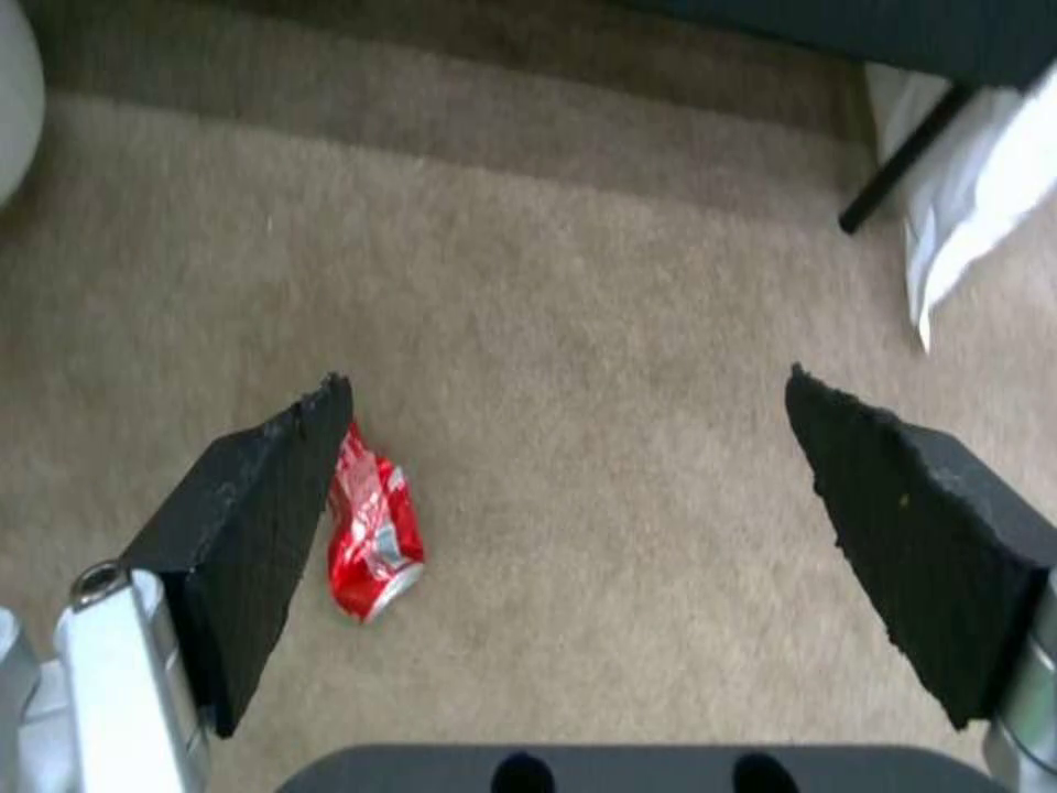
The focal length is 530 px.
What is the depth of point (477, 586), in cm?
45.2
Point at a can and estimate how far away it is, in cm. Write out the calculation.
Position in the image: (372, 529)
Edges: (335, 522), (417, 522)
Size in the image = 417 - 335 = 82 px
Real size ≈ 6.4 cm
Depth = focal length · real size / size in the image = 530 · 6.4 / 82 = 41.4 cm
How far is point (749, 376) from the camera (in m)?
0.57
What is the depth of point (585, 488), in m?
0.50
